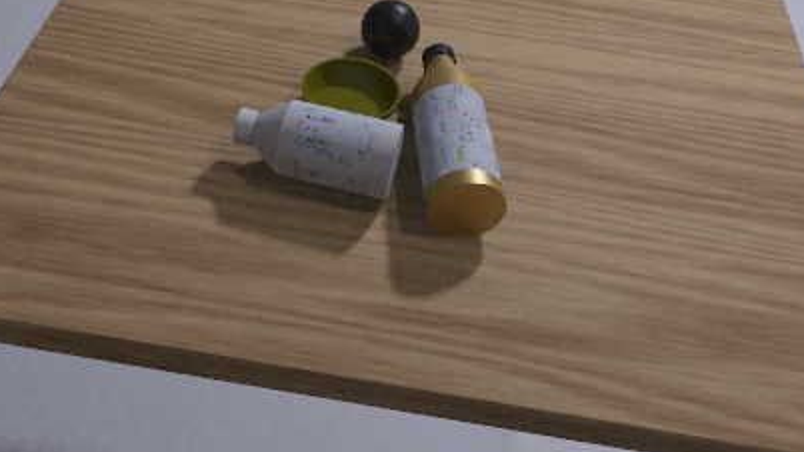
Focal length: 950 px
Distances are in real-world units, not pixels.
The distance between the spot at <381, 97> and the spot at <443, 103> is 9.7cm.
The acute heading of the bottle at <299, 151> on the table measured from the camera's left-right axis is 12 degrees.
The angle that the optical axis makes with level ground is 47 degrees.
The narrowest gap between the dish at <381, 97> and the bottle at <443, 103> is 0.9cm.
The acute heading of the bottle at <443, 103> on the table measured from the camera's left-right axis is 85 degrees.
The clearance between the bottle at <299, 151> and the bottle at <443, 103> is 1.2cm.
